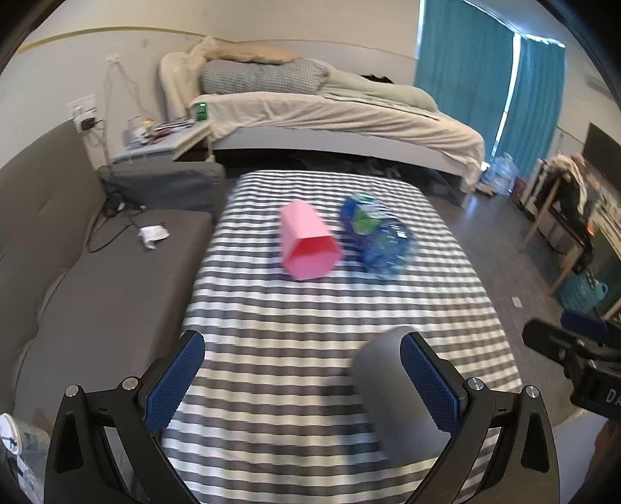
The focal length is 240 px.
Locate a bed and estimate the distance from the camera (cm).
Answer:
(330, 113), 118.1 cm

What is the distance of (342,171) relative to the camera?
1.684 meters

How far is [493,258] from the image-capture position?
44.34 inches

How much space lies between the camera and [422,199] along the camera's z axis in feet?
1.504

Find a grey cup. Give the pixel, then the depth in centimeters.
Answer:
(392, 392), 15.1 centimeters

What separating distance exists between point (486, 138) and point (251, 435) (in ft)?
12.945

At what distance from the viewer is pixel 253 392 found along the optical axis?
0.616ft

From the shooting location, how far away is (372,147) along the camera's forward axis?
1.295m

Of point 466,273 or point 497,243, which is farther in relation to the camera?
point 497,243

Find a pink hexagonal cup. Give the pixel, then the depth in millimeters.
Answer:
[308, 242], 249 millimeters

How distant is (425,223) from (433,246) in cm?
6.8

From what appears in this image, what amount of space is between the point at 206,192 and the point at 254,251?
508 mm

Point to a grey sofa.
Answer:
(85, 271)

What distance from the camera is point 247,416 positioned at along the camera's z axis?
0.171 meters

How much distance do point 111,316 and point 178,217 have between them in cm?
39.4

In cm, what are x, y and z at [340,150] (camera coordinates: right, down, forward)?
(23.6, -70.1, 132.3)

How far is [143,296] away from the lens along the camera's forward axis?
0.480 meters

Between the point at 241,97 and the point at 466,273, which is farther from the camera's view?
the point at 241,97

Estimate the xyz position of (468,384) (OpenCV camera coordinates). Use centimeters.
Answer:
(6.0, 4.3, 6.2)

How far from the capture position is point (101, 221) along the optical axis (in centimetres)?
65.9

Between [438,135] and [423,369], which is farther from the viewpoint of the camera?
[438,135]

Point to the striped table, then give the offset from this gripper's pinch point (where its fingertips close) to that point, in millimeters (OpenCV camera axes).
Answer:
[310,302], offset (10, 7, 130)

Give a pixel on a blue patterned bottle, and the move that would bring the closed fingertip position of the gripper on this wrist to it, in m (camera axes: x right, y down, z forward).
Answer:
[378,236], offset (0.087, -0.067, 0.129)
